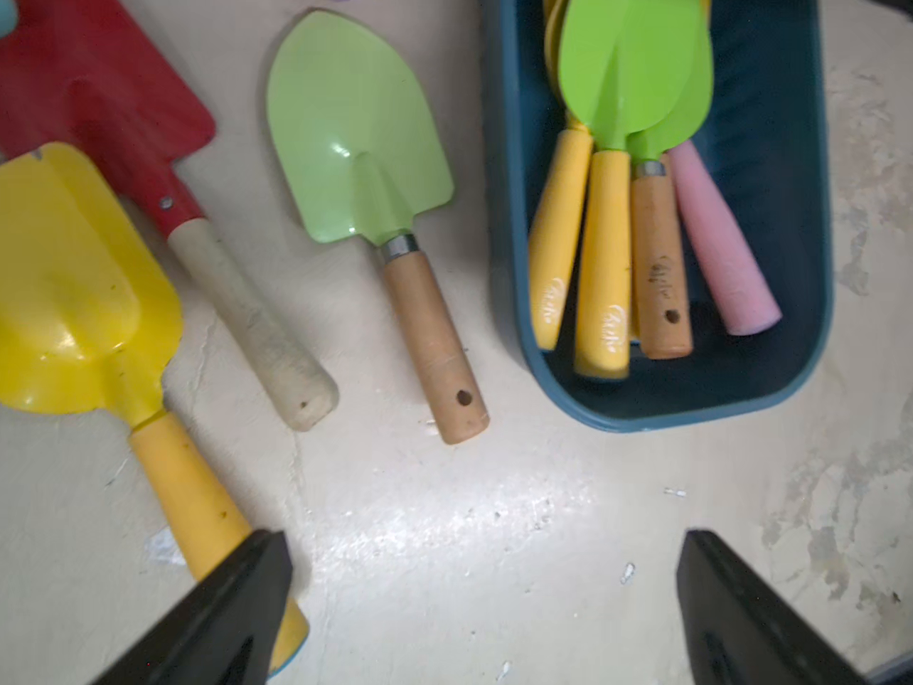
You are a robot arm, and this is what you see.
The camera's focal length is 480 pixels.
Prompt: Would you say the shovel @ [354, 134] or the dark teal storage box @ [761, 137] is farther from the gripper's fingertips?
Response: dark teal storage box

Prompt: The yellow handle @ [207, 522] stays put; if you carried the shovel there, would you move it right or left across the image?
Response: left

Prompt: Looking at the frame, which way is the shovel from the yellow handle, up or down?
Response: up

